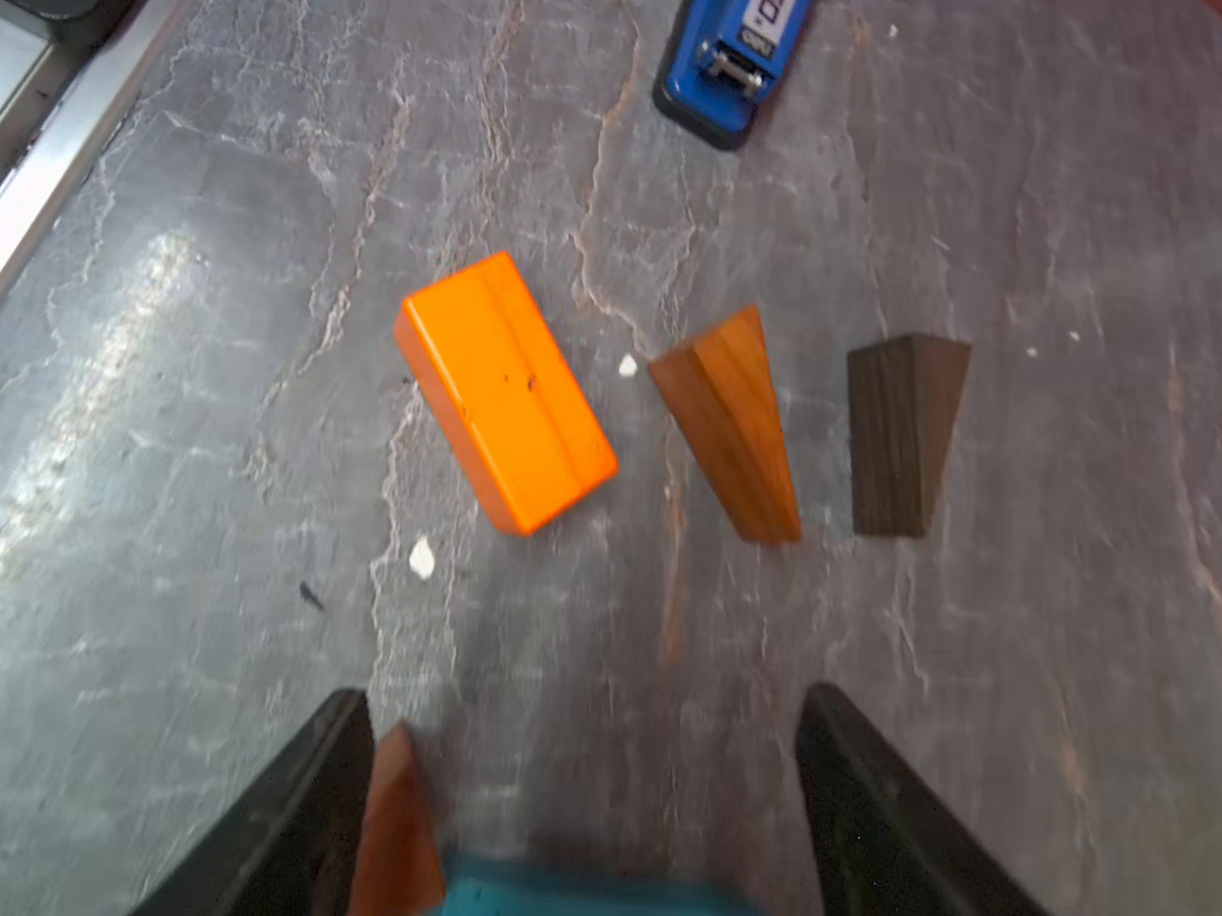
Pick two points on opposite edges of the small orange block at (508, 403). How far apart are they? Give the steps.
Real size ≈ 5.9 cm
Opposite edges: (445, 280), (563, 510)
Apparent size = sqrt((563 - 445)^2 + (510 - 280)^2) = 259 px
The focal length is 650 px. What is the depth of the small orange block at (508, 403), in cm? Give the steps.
Distance = focal length * real size / apparent size = 650 * 5.9 / 259 = 14.8 cm
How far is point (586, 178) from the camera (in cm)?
20.8
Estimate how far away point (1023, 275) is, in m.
0.27
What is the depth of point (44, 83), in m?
0.16
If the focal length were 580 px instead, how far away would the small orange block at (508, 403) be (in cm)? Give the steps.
Distance = focal length * real size / apparent size = 580 * 5.9 / 259 = 13.2 cm
